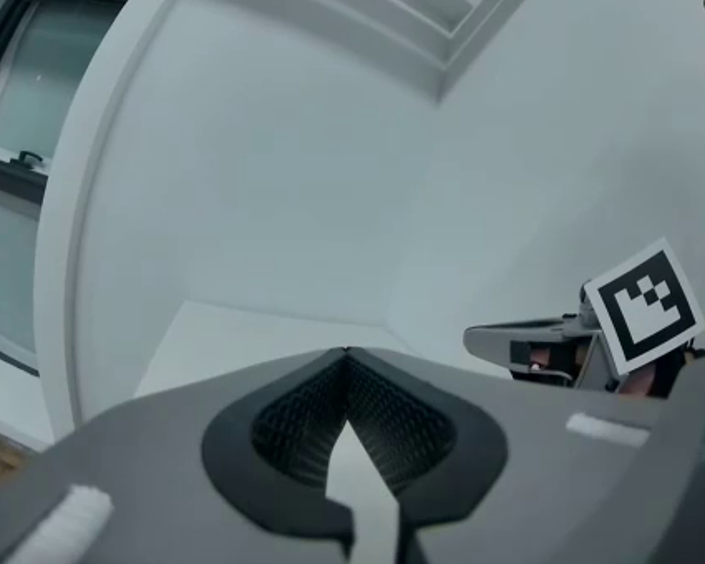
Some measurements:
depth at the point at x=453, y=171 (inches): 27
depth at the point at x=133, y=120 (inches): 17
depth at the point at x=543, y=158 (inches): 17
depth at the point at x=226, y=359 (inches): 17
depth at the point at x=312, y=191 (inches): 26
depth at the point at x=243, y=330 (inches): 22
